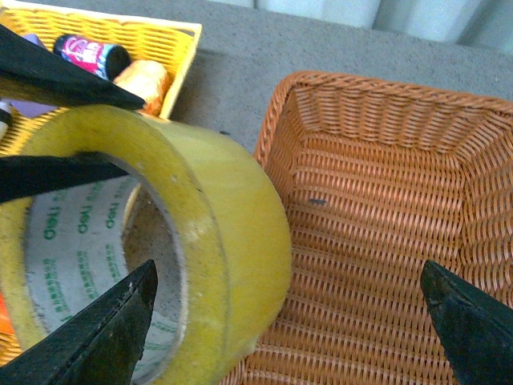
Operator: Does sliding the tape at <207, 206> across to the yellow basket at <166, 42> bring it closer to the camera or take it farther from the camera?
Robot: farther
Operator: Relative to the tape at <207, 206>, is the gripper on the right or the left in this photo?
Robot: right
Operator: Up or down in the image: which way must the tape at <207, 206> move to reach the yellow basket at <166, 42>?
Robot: up
